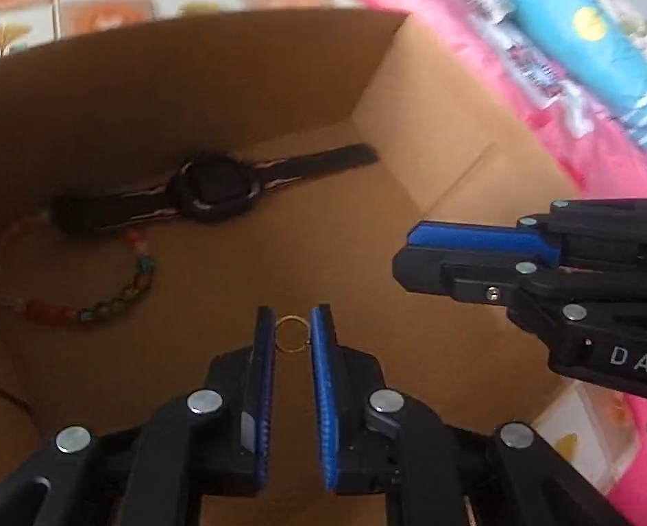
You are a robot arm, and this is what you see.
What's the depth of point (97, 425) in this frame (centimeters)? 17.4 cm
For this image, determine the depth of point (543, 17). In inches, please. 20.9 in
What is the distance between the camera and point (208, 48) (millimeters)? 182 mm
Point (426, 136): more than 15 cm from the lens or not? yes
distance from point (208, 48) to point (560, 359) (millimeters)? 198 mm
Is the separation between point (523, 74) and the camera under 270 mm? no
